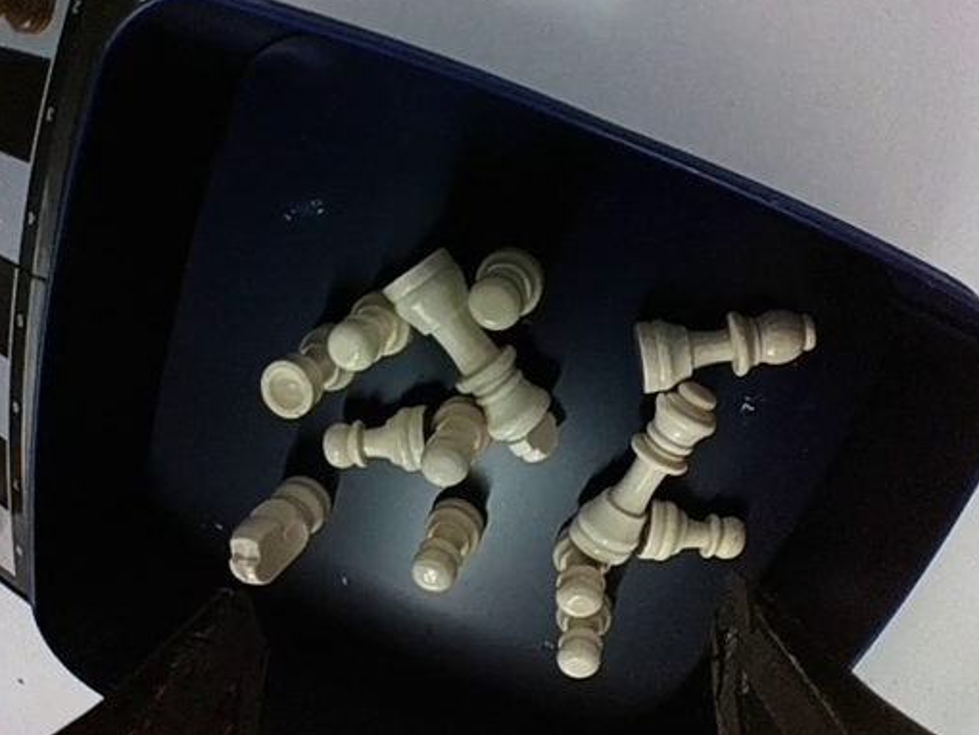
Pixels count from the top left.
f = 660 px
how far do the fingers have to go forward to get to the dark blue tray at 277,154
Give it in cm.
10.2 centimeters.
How far laterally do the gripper fingers have to travel to be aligned with the dark blue tray at 277,154? Give it in cm.
Left: 5.2 centimeters.
Point the gripper at the dark blue tray at 277,154: going by the camera picture, up or down?
Up.
